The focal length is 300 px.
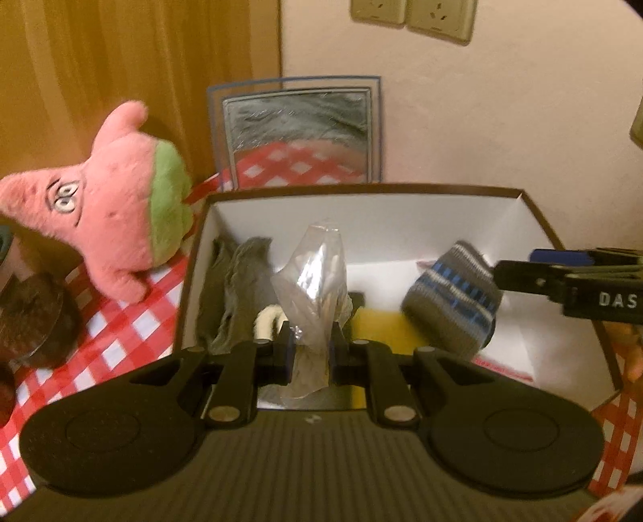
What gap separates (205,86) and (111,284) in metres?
0.30

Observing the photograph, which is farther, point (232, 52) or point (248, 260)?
point (232, 52)

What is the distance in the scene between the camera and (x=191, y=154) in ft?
1.36

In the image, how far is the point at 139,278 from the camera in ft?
1.08

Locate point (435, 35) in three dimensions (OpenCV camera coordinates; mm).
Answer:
(144, -260, 260)

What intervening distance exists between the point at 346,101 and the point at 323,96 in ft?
0.10

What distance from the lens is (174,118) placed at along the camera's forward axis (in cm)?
35.9

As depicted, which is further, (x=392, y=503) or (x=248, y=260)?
(x=248, y=260)

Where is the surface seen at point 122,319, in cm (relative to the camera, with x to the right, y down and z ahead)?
(-22.3, 7.5, 29.5)

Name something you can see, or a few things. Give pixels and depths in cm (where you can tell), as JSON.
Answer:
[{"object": "red checked tablecloth", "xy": [120, 333], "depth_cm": 28.4}, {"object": "pink starfish plush", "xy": [112, 217], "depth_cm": 24.9}, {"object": "sock", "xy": [454, 304], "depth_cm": 26.9}, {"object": "framed mirror", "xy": [297, 133]}, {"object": "dark jar", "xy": [31, 317]}, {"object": "grey cloth", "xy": [237, 289], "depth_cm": 25.0}]

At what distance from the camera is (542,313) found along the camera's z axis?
9.74 inches

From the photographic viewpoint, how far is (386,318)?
0.26 m

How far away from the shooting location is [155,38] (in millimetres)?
263

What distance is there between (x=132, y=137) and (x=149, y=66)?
0.11 metres

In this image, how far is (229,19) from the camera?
1.046ft

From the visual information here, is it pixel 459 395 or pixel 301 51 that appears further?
pixel 301 51

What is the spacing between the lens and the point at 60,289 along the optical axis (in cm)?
25.7

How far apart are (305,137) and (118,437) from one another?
361mm
